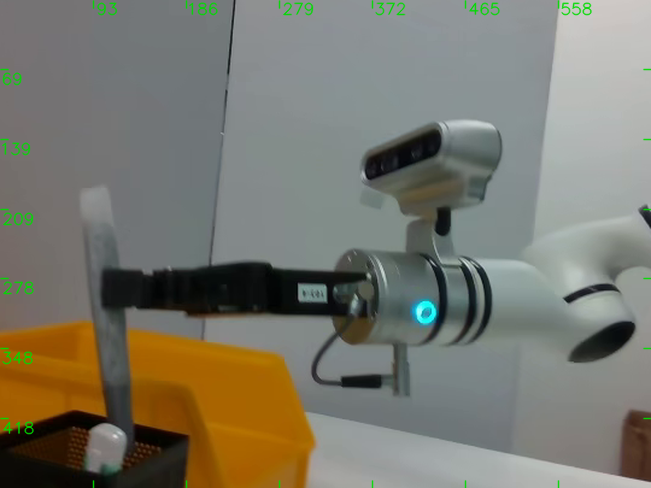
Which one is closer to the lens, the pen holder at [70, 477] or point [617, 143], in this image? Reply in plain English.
The pen holder at [70, 477] sits closer.
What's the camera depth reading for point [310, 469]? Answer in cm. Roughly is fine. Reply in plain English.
It's roughly 66cm from the lens.
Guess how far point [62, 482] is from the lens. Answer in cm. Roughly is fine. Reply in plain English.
Its depth is about 31cm.
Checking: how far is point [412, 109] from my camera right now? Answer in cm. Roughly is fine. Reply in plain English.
Estimated at 92cm.
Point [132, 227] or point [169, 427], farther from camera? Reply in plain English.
I think point [132, 227].
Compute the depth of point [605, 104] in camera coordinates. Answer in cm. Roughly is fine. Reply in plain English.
About 250cm.
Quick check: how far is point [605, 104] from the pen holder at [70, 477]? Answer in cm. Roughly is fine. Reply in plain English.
Looks like 250cm.
